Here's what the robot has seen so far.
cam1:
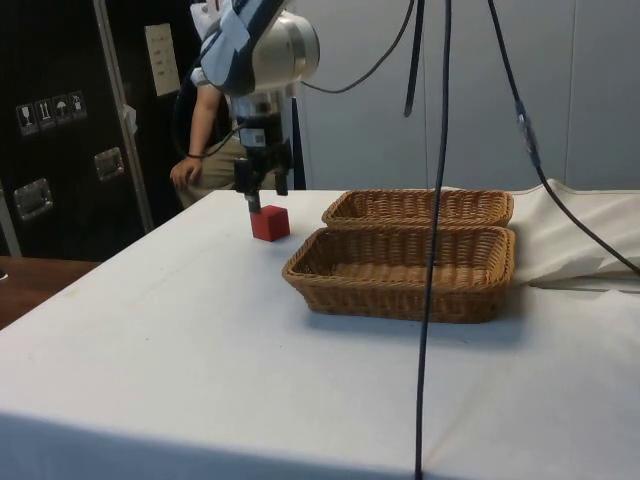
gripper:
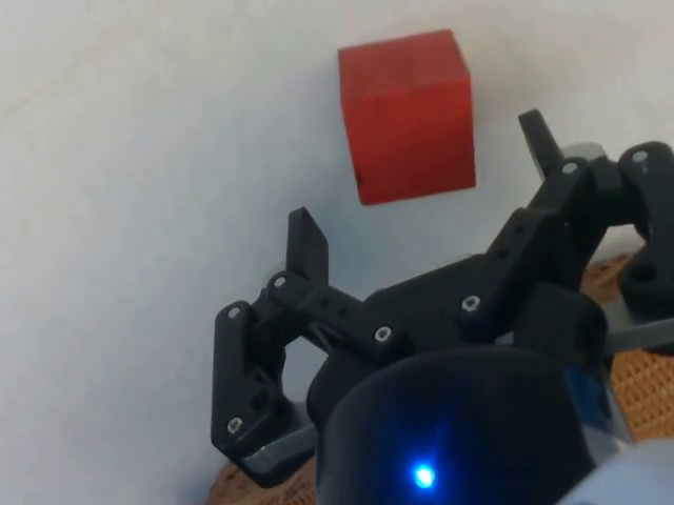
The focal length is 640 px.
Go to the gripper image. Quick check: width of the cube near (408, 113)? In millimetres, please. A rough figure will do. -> 47
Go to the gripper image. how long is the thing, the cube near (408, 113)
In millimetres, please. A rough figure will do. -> 67
